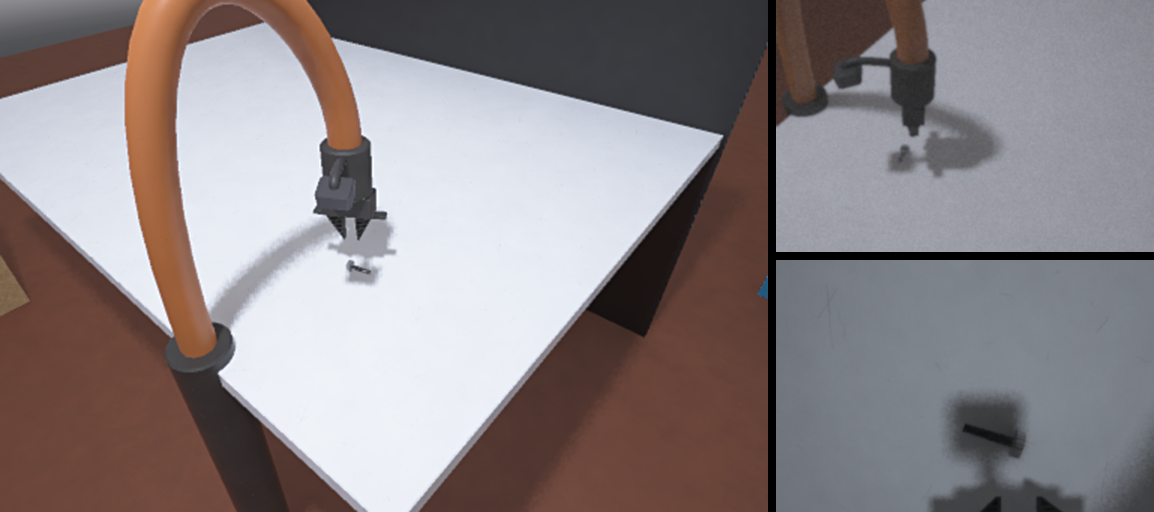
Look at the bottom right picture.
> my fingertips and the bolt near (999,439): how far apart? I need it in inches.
1.8in
